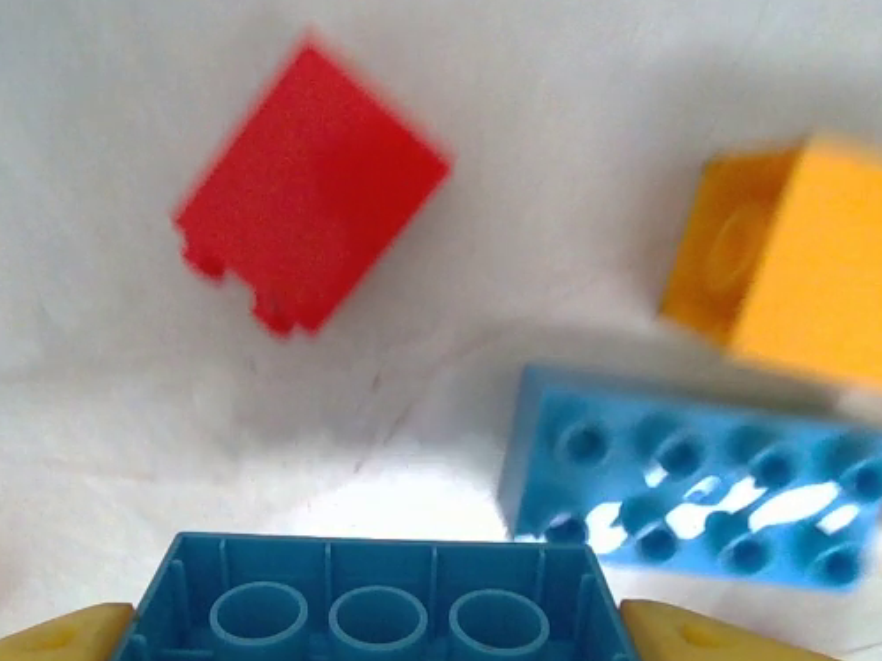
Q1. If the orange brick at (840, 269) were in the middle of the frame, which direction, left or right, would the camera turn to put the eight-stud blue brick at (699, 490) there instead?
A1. left

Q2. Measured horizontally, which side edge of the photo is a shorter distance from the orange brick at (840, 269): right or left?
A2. right

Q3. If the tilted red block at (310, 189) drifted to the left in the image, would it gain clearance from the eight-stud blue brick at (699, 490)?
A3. yes

